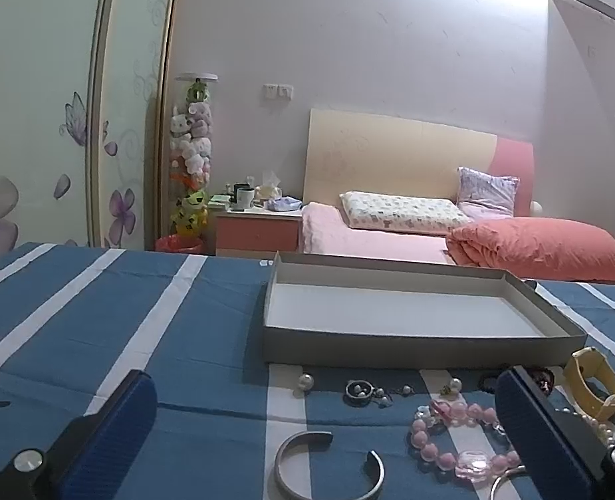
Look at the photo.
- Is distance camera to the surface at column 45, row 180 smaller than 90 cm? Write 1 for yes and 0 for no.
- 0
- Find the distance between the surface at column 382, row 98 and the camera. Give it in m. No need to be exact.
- 2.27 m
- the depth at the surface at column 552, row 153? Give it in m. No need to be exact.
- 2.39 m
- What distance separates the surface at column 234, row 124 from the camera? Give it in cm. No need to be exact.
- 227 cm
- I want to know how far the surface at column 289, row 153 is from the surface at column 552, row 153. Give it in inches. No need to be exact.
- 70 in
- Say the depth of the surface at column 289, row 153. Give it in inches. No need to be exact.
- 92 in
